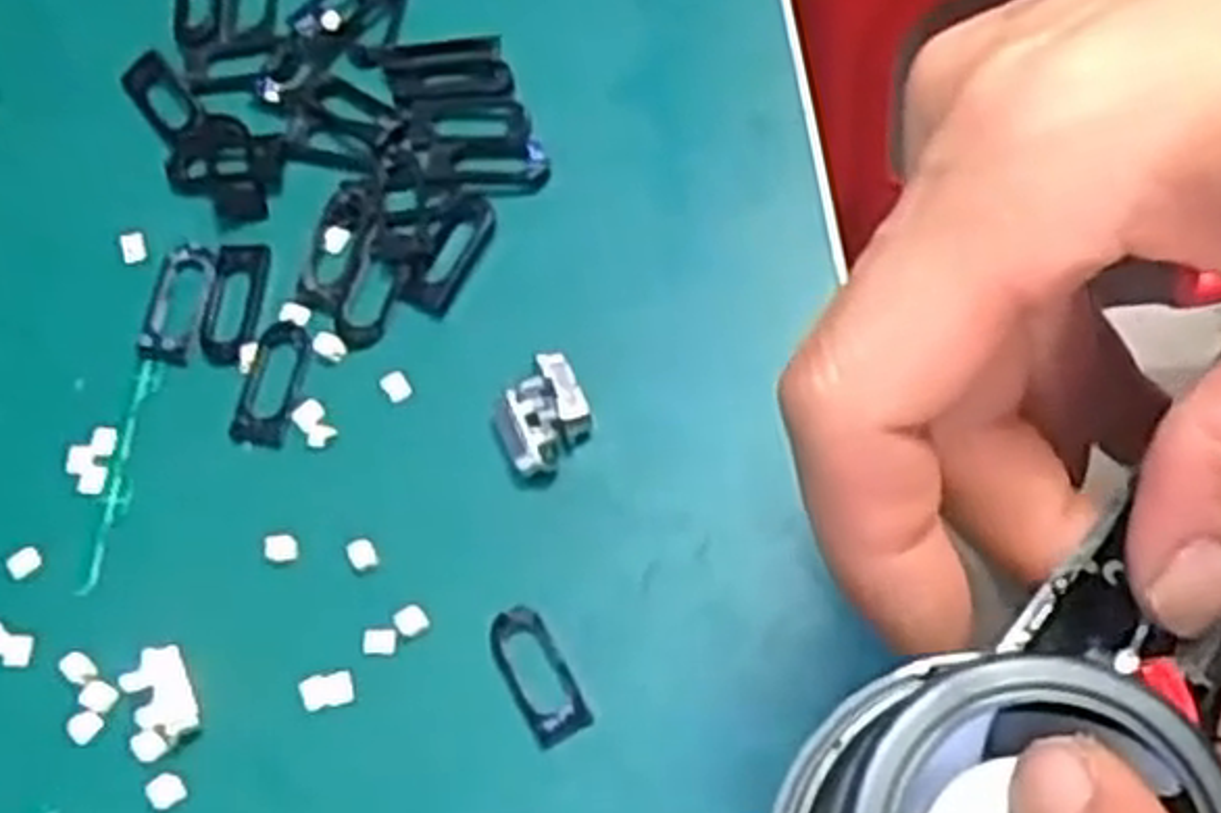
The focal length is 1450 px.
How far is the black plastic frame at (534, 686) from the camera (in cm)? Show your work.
Edges: (501, 611), (568, 740)
Actual size: about 2.9 cm
Apparent size = sqrt((568 - 501)^2 + (740 - 611)^2) = 145 px
Depth = focal length * actual size / apparent size = 1450 * 2.9 / 145 = 29.0 cm
